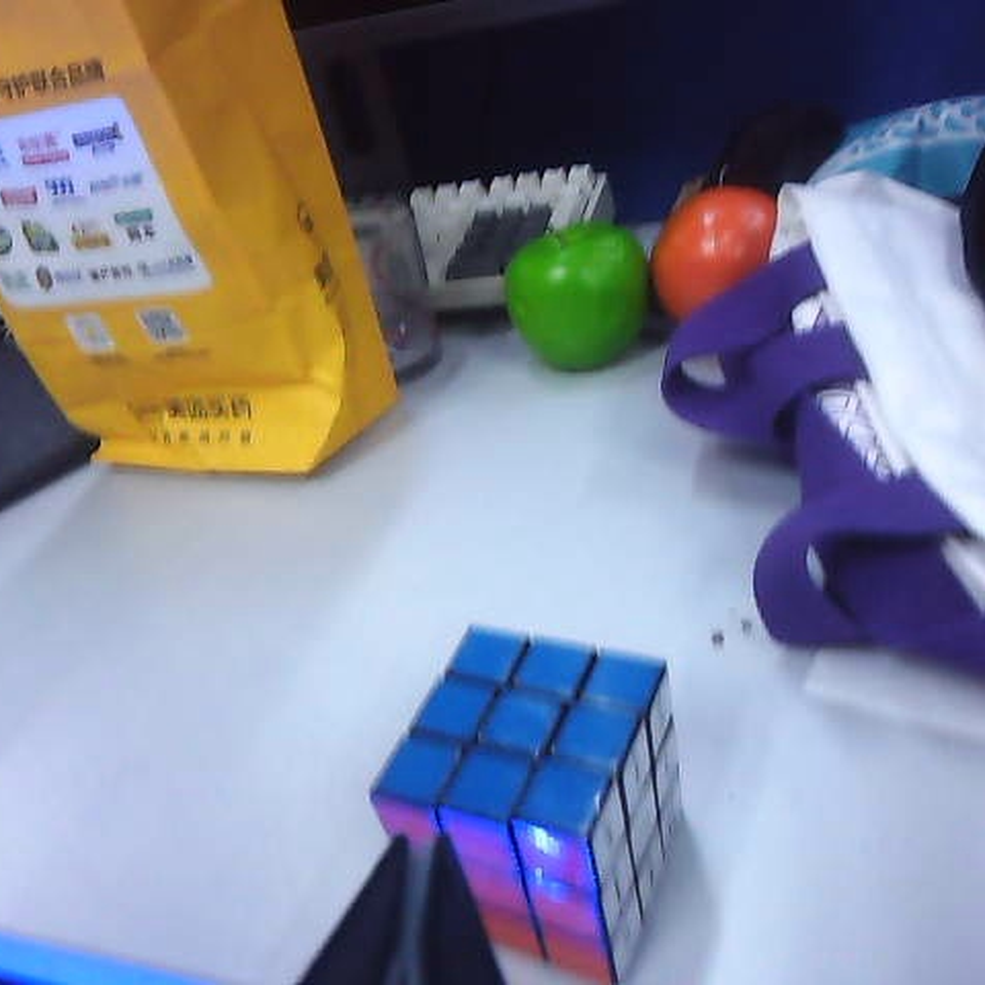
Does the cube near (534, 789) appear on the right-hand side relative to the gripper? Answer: Yes
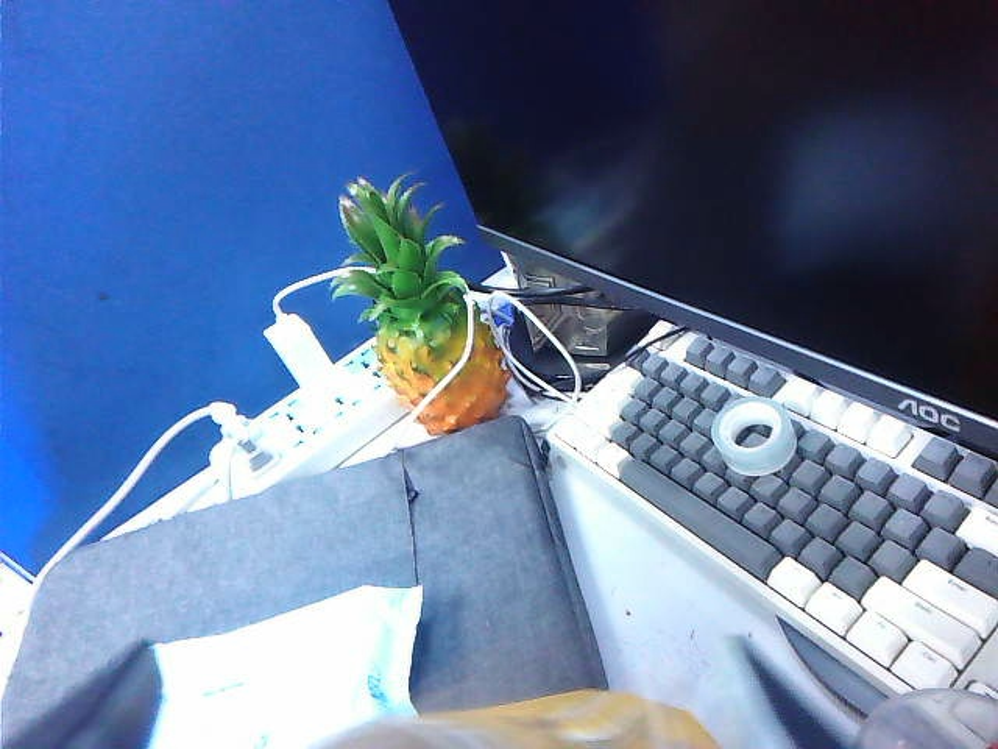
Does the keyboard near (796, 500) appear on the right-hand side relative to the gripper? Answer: Yes
